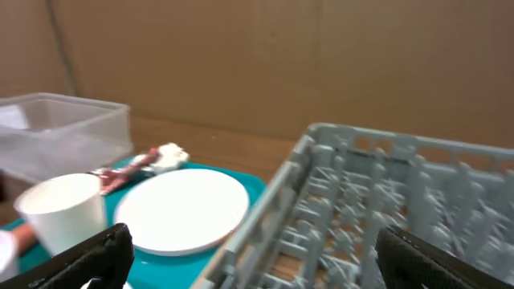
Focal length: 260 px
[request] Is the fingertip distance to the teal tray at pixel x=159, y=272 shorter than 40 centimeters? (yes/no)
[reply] Yes.
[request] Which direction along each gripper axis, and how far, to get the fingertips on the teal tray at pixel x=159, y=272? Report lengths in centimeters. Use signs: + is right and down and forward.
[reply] -11.2, 19.1, 13.9
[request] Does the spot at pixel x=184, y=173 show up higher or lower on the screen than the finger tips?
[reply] Higher.
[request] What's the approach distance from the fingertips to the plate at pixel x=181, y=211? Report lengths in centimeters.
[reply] 24.5
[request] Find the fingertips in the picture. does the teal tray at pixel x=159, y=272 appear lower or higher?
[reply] Lower.
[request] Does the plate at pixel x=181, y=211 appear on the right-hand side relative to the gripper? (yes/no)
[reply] No.
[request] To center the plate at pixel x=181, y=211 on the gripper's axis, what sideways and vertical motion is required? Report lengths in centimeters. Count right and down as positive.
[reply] -11.4, 18.8
